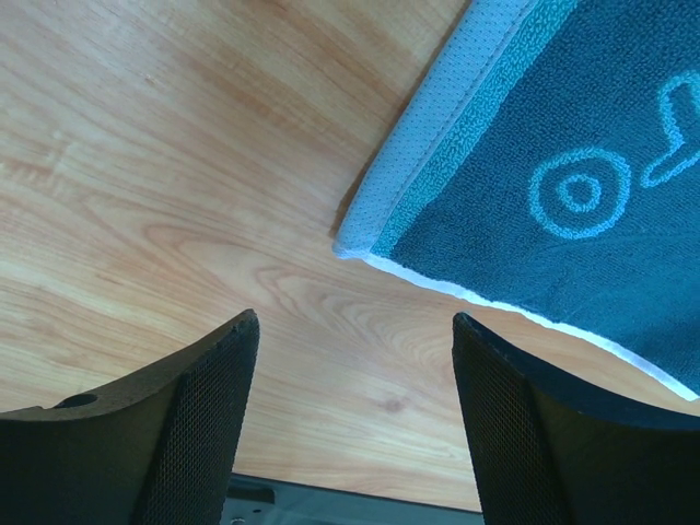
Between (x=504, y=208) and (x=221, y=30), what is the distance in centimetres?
10.8

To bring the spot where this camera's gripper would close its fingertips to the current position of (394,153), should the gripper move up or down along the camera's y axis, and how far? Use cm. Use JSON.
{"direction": "up", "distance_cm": 5.6}

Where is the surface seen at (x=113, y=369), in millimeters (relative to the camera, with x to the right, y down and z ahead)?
(-113, 48, 195)

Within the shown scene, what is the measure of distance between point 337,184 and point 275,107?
0.109ft

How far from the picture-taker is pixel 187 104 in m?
0.122

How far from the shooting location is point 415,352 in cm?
22.2

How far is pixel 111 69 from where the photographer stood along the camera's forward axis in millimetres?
112

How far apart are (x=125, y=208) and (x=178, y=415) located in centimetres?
8.6

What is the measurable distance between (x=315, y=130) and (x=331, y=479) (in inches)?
10.78

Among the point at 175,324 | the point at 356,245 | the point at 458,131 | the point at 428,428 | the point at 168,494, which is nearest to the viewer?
the point at 168,494

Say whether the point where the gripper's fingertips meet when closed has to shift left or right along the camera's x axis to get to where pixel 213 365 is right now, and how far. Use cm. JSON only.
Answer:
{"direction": "left", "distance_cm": 3.4}

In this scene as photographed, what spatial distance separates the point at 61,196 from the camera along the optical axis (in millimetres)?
135

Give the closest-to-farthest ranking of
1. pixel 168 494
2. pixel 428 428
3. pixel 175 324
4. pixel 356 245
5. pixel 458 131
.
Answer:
pixel 168 494
pixel 458 131
pixel 356 245
pixel 175 324
pixel 428 428

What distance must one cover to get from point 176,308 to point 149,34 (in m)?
0.105

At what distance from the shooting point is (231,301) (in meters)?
0.177

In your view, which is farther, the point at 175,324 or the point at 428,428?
the point at 428,428

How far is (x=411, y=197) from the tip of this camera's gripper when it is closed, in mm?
49

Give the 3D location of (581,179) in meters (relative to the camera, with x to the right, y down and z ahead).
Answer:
(0.083, -0.032, 0.156)

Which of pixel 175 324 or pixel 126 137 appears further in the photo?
pixel 175 324

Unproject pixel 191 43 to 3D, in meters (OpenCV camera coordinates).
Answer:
(-0.043, -0.058, 0.111)

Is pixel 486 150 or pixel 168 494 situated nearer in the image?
pixel 168 494

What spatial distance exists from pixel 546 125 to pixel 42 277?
185mm

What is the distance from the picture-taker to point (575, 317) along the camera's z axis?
8.49 inches

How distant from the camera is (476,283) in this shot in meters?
0.186

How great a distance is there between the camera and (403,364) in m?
0.227

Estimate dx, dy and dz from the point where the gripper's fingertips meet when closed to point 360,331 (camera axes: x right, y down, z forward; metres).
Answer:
(0.003, 0.011, 0.054)

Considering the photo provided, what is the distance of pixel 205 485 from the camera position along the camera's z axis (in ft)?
0.327
